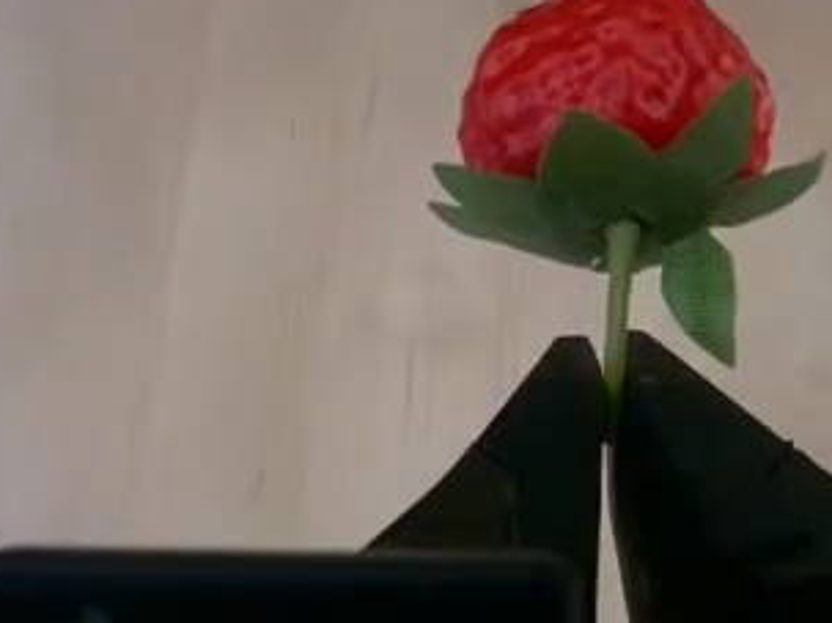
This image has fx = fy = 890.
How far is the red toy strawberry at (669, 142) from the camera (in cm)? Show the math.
True size ≈ 2.8 cm
Edge pixels: (552, 260), (750, 62)
Size in pixels = √((750 - 552)² + (260 - 62)²) = 280 px
Distance from the camera = focal length × true size / size in pixels = 890 × 2.8 / 280 = 8.9 cm
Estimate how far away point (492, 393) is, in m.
0.21
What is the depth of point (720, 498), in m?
0.07
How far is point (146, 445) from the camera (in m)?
0.23
